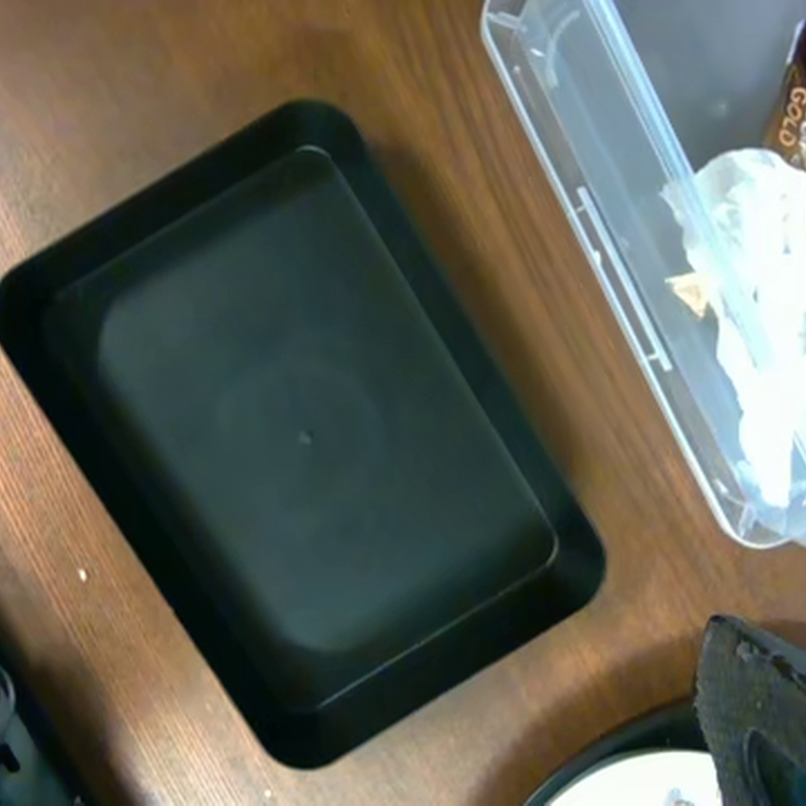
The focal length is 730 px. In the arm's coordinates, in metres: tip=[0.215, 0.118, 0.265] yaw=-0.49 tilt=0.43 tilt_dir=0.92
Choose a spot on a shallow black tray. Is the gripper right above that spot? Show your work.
Shallow black tray: at (303, 426)
Going straight down, the gripper lands at: (311, 454)
Gap right in the image ≈ -0.004 m
Gap up in the image ≈ 0.014 m
Image right, in the arm's axes = (cos(yaw), sin(yaw)) = (cos(-0.49), sin(-0.49)) = (0.882, -0.471)
Image up, in the arm's axes = (-sin(yaw), cos(yaw)) = (0.471, 0.882)
Move = gap right × image right + gap up × image up = -0.004 × (0.882, -0.471) + 0.014 × (0.471, 0.882) = (0.003, 0.014) m
Goal = tip + move = (0.215, 0.118) + (0.003, 0.014) = (0.218, 0.132) m
Distance to move = √(0.003² + 0.014²) = 0.014 m
Lined up (within 0.02 m)? 0.014 < 0.02, so yes
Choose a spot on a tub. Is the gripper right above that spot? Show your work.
Tub: at (616, 247)
Going straight down, the gripper lands at: (311, 454)
Gap right in the image ≈ 0.154 m
Gap up in the image ≈ 0.106 m
Image right, in the arm's axes = (cos(yaw), sin(yaw)) = (cos(-0.49), sin(-0.49)) = (0.882, -0.471)
Image up, in the arm's axes = (-sin(yaw), cos(yaw)) = (0.471, 0.882)
Move = gap right × image right + gap up × image up = 0.154 × (0.882, -0.471) + 0.106 × (0.471, 0.882) = (0.186, 0.021) m
Goal = tip + move = (0.215, 0.118) + (0.186, 0.021) = (0.401, 0.139) m
Distance to move = √(0.186² + 0.021²) = 0.187 m
Lined up (within 0.02 m)? 0.187 ≥ 0.02, so no
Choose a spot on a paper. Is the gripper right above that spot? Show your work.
Paper: at (786, 267)
Going straight down, the gripper lands at: (311, 454)
Gap right in the image ≈ 0.218 m
Gap up in the image ≈ 0.091 m
Image right, in the arm's axes = (cos(yaw), sin(yaw)) = (cos(-0.49), sin(-0.49)) = (0.882, -0.471)
Image up, in the arm's axes = (-sin(yaw), cos(yaw)) = (0.471, 0.882)
Move = gap right × image right + gap up × image up = 0.218 × (0.882, -0.471) + 0.091 × (0.471, 0.882) = (0.235, -0.022) m
Goal = tip + move = (0.215, 0.118) + (0.235, -0.022) = (0.450, 0.096) m
Distance to move = √(0.235² + (-0.022)²) = 0.236 m
Lined up (within 0.02 m)? 0.236 ≥ 0.02, so no
